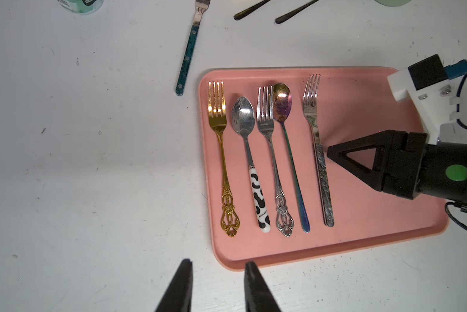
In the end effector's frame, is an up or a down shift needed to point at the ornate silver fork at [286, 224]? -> Down.
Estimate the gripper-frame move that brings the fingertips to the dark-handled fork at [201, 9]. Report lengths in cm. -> 3.3cm left; 14.3cm up; 34.7cm forward.
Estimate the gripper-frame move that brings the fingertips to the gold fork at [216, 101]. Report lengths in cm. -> 0.6cm left; 2.2cm up; 23.9cm forward.
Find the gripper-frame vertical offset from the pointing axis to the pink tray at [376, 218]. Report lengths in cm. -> 13.1cm down.
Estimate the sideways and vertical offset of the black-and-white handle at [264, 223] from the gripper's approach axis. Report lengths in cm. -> 5.9cm right; 11.0cm down.
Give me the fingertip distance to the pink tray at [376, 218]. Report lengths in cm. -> 32.2cm.
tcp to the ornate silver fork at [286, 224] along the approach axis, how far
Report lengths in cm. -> 15.0cm.
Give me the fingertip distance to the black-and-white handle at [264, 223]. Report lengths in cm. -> 18.7cm.
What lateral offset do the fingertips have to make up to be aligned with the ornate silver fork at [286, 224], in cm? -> 9.3cm right.
